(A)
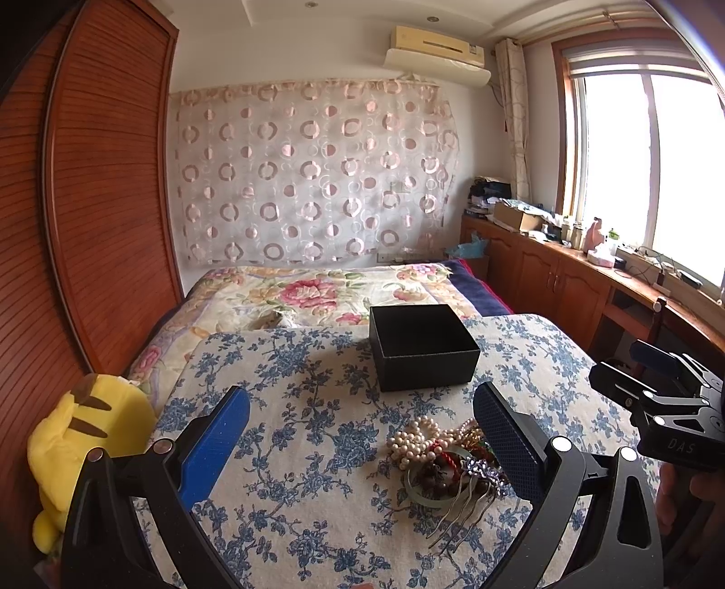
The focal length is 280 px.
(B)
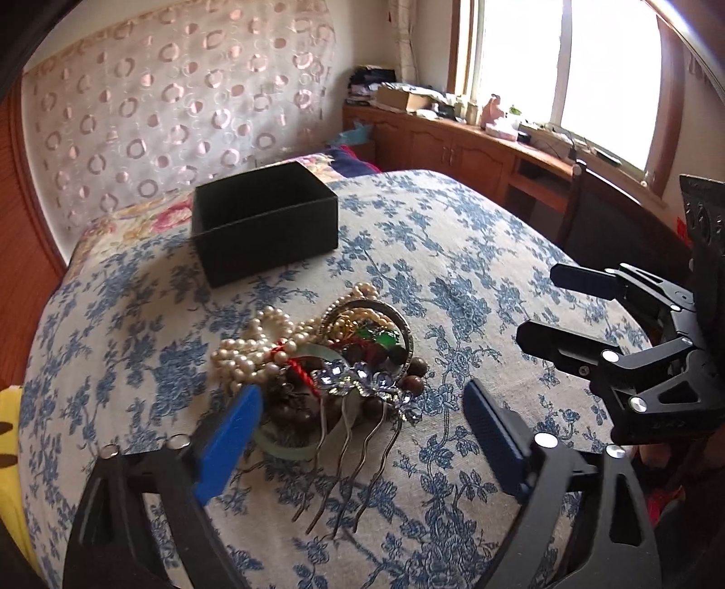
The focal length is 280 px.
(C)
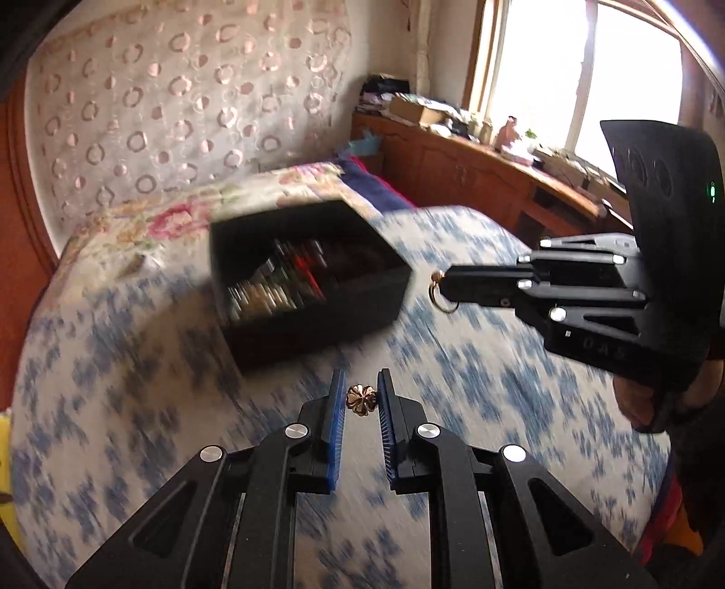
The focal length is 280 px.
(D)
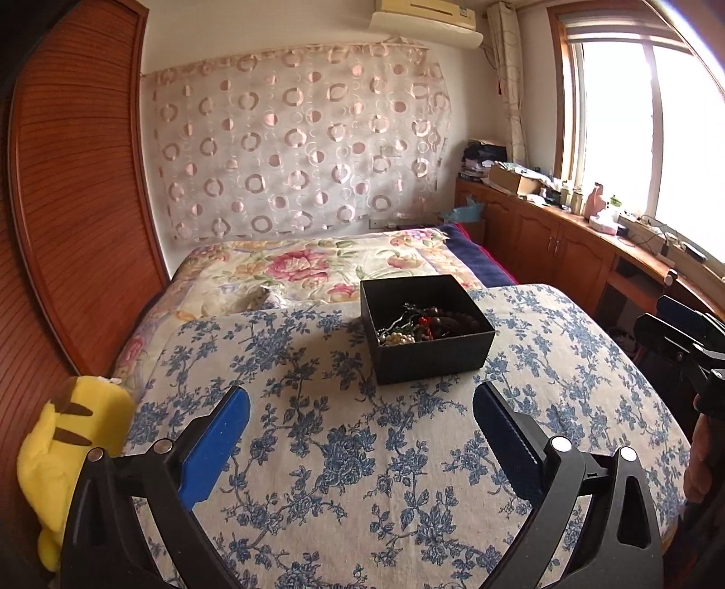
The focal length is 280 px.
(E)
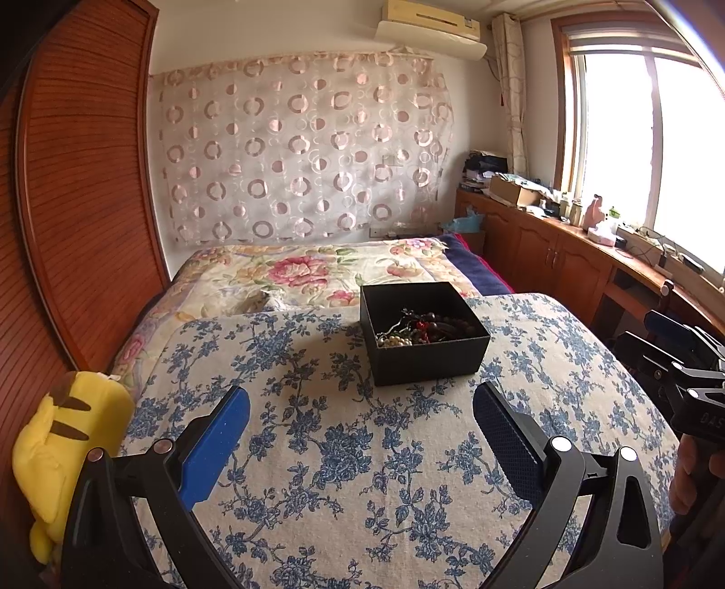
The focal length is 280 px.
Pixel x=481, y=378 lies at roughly 0.3 m from the camera.
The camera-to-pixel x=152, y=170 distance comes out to 1.5 m.
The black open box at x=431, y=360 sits 0.3 m from the camera.
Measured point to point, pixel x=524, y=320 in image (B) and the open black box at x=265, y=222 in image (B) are 0.2 m apart.
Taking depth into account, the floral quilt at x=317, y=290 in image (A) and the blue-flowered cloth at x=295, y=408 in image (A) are 1.0 m apart.
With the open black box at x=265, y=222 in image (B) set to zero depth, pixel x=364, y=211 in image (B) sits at 0.1 m.
